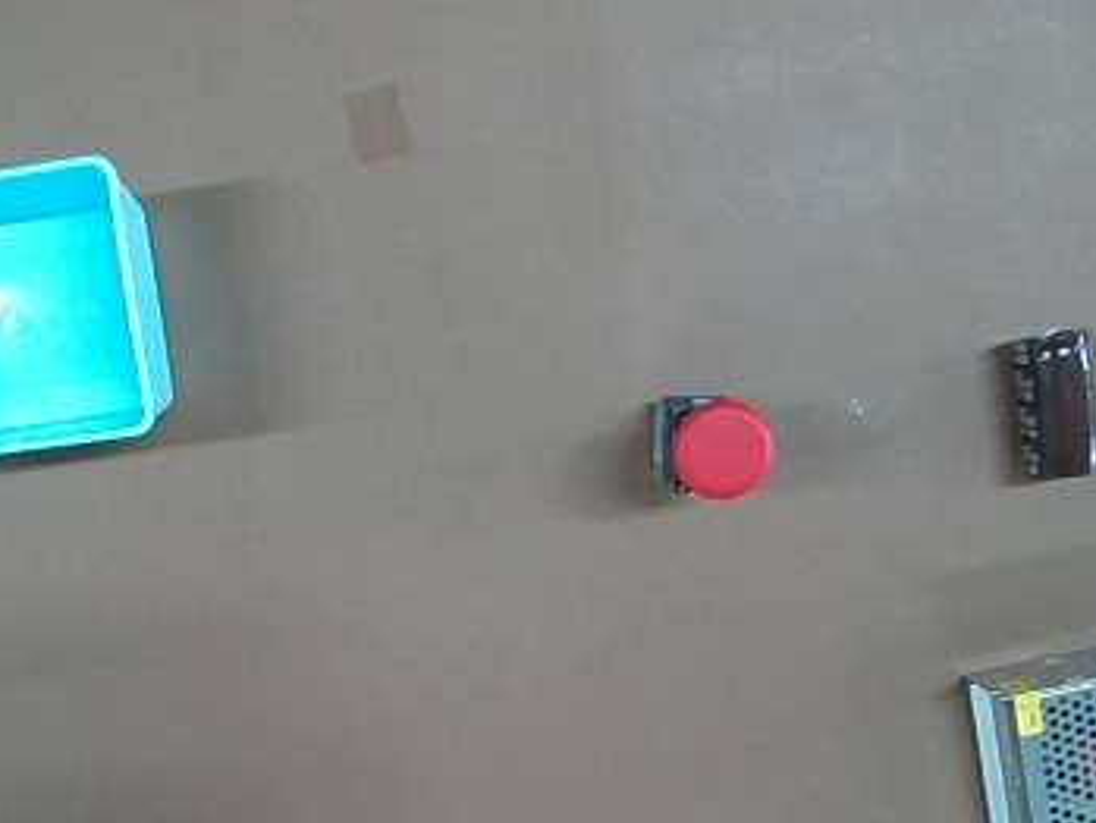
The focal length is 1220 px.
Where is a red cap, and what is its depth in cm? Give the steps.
Position in the image: (723, 444)
Edges: (673, 449), (774, 449)
Span in the image = 774 - 673 = 101 px
True span ~ 3.8 cm
Depth = focal length * true span / span in the image = 1220 * 3.8 / 101 = 45.9 cm
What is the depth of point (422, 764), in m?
0.57
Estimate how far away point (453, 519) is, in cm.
55.1
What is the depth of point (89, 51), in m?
0.53
